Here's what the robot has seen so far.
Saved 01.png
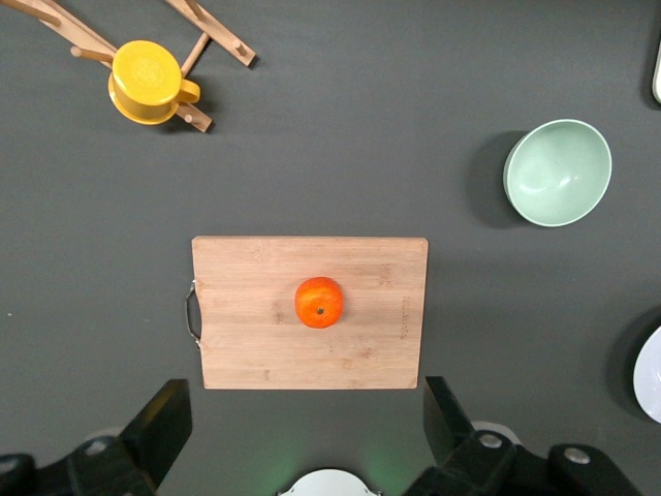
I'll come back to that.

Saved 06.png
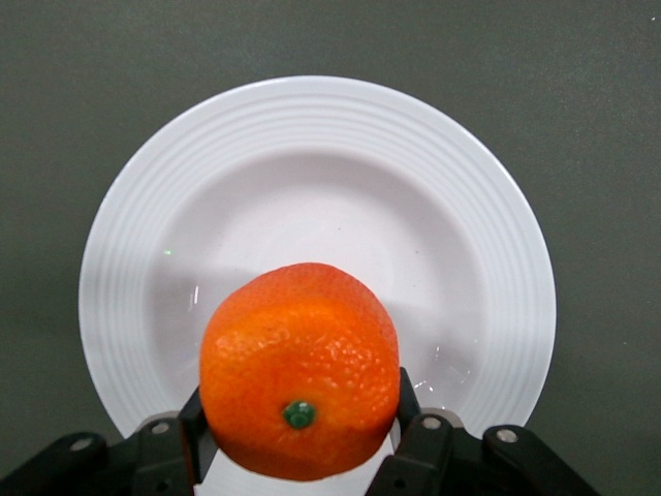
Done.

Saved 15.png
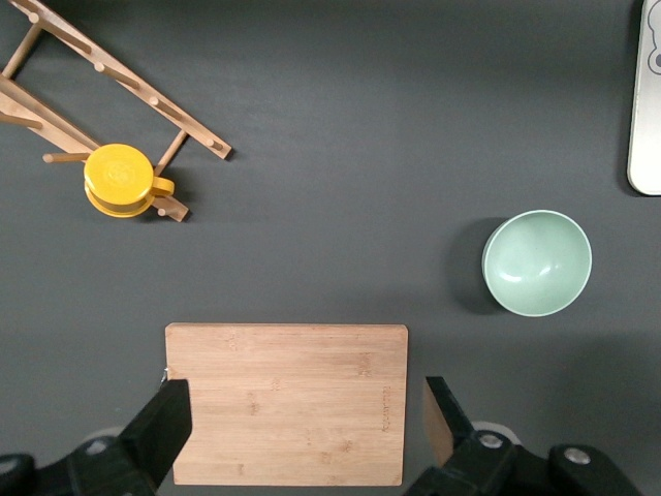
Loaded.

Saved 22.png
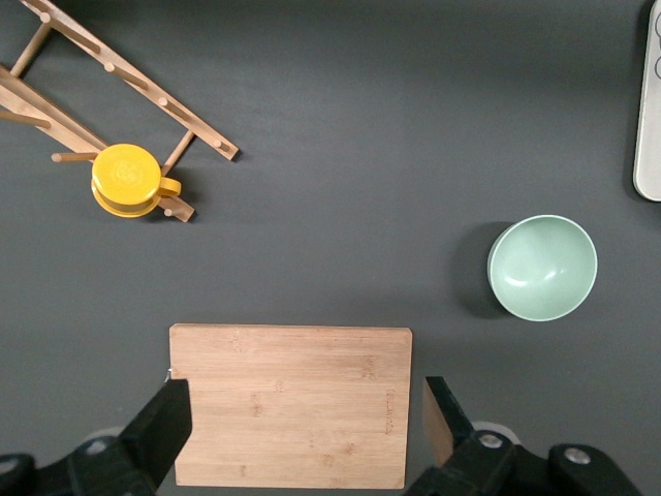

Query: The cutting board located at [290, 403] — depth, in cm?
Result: 55.9cm
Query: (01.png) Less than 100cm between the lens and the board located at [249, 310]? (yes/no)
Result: yes
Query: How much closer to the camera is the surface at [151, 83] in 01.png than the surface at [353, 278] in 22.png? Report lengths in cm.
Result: 13.2cm
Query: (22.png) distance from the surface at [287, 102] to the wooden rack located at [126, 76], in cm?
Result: 18.8cm
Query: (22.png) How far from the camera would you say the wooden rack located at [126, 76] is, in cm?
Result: 42.4cm
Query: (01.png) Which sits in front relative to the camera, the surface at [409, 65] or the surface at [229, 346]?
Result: the surface at [409, 65]
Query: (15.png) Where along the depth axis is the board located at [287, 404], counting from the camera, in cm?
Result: 56.0cm
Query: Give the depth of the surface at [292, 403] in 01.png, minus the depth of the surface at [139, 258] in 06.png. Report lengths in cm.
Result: 44.8cm
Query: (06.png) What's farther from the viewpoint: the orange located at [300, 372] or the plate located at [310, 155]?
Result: the plate
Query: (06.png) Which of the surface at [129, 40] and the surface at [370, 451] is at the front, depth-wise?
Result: the surface at [370, 451]
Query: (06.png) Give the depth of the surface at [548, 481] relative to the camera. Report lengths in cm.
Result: 8.9cm
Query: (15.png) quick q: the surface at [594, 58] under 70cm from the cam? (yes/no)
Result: yes
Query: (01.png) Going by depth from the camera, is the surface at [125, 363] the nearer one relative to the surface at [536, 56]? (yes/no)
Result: no
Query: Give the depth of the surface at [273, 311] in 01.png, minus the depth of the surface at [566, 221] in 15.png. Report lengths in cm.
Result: 8.9cm
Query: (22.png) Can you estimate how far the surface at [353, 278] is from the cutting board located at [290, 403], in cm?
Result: 19.7cm
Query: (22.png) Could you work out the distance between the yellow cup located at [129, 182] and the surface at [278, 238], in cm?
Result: 19.3cm
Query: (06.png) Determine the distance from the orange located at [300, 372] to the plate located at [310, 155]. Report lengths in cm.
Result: 10.8cm
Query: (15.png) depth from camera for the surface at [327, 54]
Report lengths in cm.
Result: 51.4cm
